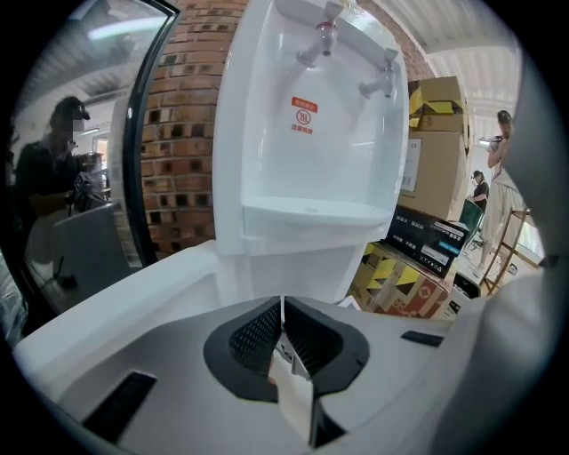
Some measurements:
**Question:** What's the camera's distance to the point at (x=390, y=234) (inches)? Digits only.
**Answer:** 16.7

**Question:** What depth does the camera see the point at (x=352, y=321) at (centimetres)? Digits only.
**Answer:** 6.0

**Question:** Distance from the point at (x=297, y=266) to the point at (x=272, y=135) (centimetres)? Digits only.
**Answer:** 21.1

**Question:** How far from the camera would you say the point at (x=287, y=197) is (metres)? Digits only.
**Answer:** 0.162

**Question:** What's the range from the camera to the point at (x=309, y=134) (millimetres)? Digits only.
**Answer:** 143

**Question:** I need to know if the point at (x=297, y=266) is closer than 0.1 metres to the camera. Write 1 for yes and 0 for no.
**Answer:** 0

